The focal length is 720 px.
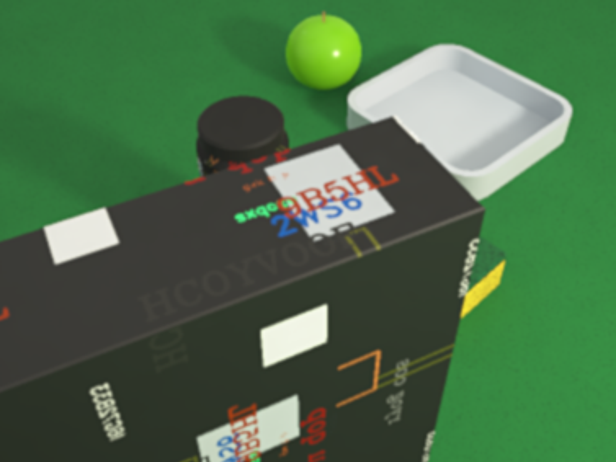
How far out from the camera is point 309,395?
0.923 feet

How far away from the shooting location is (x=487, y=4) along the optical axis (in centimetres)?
88.5

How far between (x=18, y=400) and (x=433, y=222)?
0.141m

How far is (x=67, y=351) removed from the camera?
0.209 metres

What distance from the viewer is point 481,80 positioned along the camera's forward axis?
75.9 centimetres

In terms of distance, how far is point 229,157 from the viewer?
1.601 feet

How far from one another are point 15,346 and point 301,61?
555 millimetres

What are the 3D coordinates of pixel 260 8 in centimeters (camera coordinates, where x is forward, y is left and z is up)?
(88.4, 5.9, 27.7)

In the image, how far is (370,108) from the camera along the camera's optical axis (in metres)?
0.734

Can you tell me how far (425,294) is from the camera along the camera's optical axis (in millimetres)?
270

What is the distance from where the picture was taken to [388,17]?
86.6 centimetres

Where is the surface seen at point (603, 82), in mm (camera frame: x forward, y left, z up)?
(767, -312, 158)

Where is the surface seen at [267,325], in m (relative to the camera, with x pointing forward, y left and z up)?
(0.238, 0.013, -0.031)

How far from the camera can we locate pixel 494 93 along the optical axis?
750mm
